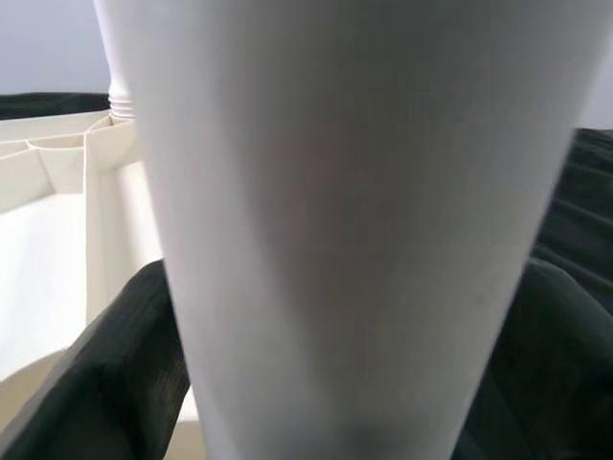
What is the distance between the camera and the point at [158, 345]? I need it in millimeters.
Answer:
64 mm
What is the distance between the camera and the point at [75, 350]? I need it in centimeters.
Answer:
6.0 cm
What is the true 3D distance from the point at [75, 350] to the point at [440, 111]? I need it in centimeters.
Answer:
6.3 cm
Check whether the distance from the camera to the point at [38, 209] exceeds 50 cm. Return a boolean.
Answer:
false
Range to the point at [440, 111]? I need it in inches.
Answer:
1.8 in
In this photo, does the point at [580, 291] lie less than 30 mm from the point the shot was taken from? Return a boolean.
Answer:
false
